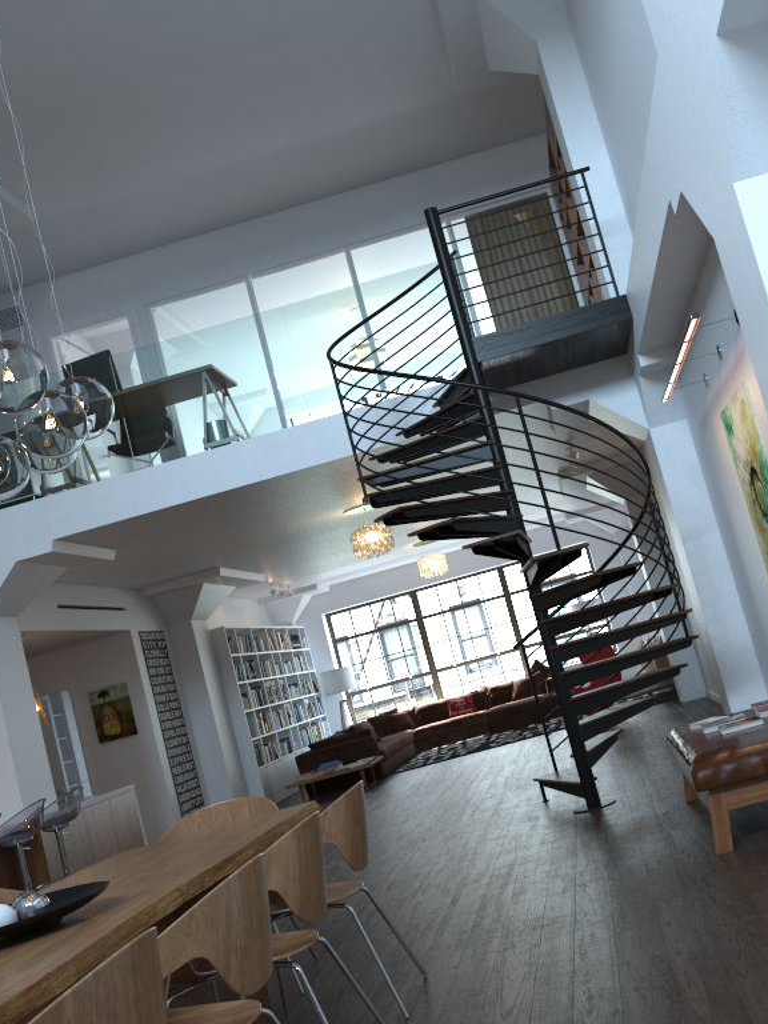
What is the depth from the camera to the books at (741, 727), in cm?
627.4
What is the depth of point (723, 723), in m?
6.520
